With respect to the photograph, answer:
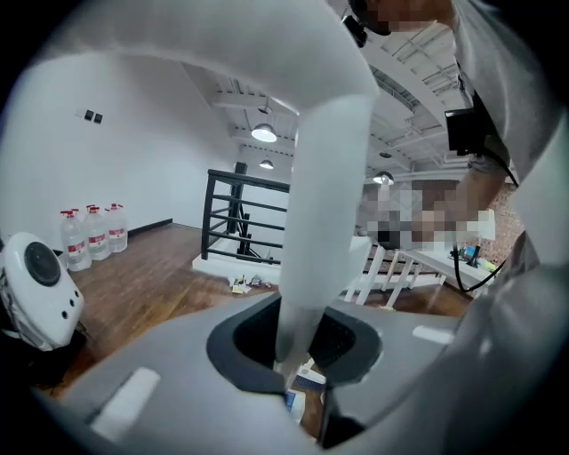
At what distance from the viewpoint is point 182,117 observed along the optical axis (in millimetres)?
1642

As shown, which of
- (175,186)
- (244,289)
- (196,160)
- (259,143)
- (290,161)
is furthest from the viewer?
(290,161)

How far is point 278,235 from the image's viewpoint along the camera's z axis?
6376mm

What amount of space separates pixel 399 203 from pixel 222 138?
15.660 ft

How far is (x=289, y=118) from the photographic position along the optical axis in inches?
120.53

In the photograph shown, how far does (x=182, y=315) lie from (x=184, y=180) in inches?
109.21

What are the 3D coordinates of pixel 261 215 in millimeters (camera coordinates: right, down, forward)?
(-1247, -507, 6255)

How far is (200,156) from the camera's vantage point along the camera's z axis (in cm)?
272.8

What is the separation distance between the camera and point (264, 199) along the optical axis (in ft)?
20.268

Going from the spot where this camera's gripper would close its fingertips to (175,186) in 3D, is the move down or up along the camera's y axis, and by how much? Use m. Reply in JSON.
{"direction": "up", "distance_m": 0.840}

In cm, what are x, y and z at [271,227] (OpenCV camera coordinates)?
(-16.0, 1.6, 128.1)

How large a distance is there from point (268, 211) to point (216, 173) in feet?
17.128

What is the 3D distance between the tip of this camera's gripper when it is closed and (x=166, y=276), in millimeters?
1424

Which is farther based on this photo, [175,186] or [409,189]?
[175,186]

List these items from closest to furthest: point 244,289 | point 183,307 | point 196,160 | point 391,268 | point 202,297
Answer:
1. point 183,307
2. point 202,297
3. point 244,289
4. point 391,268
5. point 196,160

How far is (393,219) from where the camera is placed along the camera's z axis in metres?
0.296

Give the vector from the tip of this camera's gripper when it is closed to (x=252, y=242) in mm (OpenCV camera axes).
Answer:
(-361, 102, 1170)

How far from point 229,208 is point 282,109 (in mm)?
2476

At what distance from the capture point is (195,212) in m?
3.150

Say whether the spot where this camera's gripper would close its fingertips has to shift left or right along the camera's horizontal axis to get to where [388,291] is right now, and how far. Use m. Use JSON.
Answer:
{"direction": "right", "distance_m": 1.415}

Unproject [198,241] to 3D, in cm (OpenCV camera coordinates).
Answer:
(-135.7, 22.8, 182.0)

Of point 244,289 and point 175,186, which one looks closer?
point 244,289

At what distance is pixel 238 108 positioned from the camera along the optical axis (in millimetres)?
2838

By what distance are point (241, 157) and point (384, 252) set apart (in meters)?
6.622

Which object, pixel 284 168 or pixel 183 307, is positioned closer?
pixel 183 307

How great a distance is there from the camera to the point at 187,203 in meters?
2.691

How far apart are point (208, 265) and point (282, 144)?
180.49 inches
